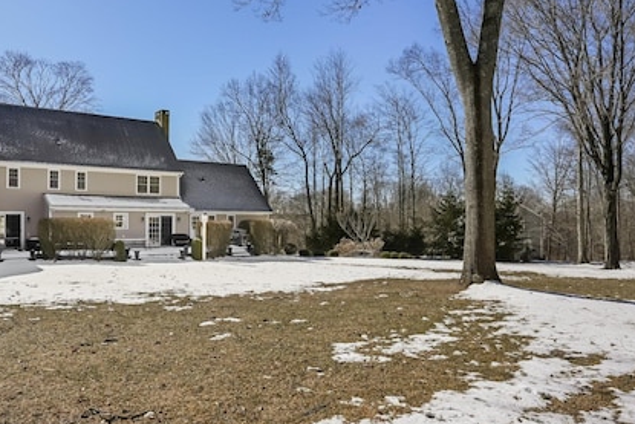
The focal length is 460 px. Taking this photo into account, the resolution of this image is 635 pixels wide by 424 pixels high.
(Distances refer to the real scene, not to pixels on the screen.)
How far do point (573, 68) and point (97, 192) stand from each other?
25.5 m

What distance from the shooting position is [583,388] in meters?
3.91

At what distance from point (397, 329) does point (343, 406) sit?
2.68 metres

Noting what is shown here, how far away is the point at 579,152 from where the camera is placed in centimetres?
2449

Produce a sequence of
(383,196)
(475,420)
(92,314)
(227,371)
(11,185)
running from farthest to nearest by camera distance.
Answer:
(383,196), (11,185), (92,314), (227,371), (475,420)

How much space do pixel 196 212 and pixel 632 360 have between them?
96.0ft

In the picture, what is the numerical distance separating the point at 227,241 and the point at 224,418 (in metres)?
18.8

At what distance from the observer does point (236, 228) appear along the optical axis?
33499 mm

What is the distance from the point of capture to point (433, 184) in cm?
4616

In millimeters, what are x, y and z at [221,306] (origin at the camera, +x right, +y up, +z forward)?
(-1646, -1609, 7671)

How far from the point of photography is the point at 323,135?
35.5 meters

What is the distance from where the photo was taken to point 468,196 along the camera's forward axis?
29.8 feet

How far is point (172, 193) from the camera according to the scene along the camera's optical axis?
31.2 m

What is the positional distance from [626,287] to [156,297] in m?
9.52

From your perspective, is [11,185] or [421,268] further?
[11,185]

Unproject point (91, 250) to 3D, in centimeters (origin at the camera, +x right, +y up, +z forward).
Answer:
(-948, -161, 1852)

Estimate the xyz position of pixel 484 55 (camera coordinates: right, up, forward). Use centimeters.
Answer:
(313, 296, 926)

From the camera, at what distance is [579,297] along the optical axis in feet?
25.3

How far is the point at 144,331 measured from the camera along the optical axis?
5.79m

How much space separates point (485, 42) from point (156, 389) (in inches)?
342

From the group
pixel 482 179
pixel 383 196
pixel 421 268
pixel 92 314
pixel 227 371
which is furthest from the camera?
pixel 383 196

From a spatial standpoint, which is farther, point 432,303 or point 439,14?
point 439,14

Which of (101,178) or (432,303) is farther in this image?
(101,178)
